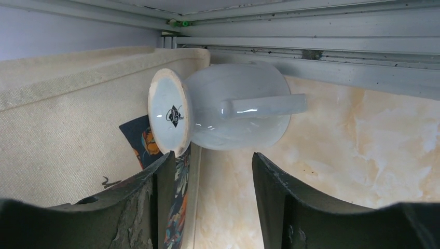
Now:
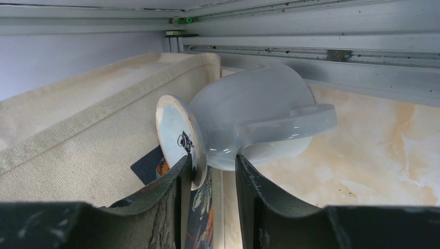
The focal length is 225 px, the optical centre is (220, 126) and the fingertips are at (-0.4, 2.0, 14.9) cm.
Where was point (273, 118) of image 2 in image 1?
[255, 97]
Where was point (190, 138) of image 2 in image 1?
[179, 111]
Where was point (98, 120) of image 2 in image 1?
[93, 84]
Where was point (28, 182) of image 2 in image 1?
[19, 124]
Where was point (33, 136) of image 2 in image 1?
[31, 84]
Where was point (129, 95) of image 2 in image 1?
[125, 67]
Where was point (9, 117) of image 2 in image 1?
out of view
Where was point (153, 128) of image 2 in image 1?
[144, 99]
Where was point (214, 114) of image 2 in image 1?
[204, 90]
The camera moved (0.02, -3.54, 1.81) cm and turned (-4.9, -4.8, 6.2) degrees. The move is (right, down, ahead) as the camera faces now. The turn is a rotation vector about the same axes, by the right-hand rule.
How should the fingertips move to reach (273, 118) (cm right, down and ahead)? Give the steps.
Same point in image 1: (255, 97)
Lens distortion: small
Corrected for the turn = (255, 97) rotated by (4.9, 4.8, -6.2) degrees = (271, 72)
Shift in y = 72 - 118 = -46 px
Pixels from centre = 72 - 126 = -54 px
Depth = (focal length * move down - pixels from centre * move ahead) / shift = (225 * (-3.54) - (-54) * 1.81) / (-46) = (-796.5 - (-97.74)) / (-46) = -698.76 / (-46) = 15.2 cm
Right of the camera = (x - centre x) * depth / focal length = (273 - 220) * 15.2 / 225 = 3.6 cm
Down from the camera = (y - centre y) * depth / focal length = (118 - 126) * 15.2 / 225 = -0.5 cm
From the fingertips = (right, down, depth) - fingertips = (3.6, -0.5, 15.2) - (-0.4, 2.0, 14.9) = (4.0, -2.5, 0.3) cm
Would closing now pinch that exact spot? no
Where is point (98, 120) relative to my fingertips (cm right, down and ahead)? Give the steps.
Same point in image 1: (93, 84)
Lens distortion: small
Corrected for the turn = (93, 84) rotated by (4.9, 4.8, -6.2) degrees = (110, 79)
Shift in y = 79 - 120 = -41 px
Pixels from centre = 79 - 126 = -47 px
Depth = (focal length * move down - pixels from centre * move ahead) / shift = (225 * (-3.54) - (-47) * 1.81) / (-41) = (-796.5 - (-85.07)) / (-41) = -711.43 / (-41) = 17.4 cm
Right of the camera = (x - centre x) * depth / focal length = (98 - 220) * 17.4 / 225 = -9.4 cm
Down from the camera = (y - centre y) * depth / focal length = (120 - 126) * 17.4 / 225 = -0.5 cm
From the fingertips = (right, down, depth) - fingertips = (-9.4, -0.5, 17.4) - (-0.4, 2.0, 14.9) = (-9.0, -2.5, 2.5) cm
Would closing now pinch that exact spot? no
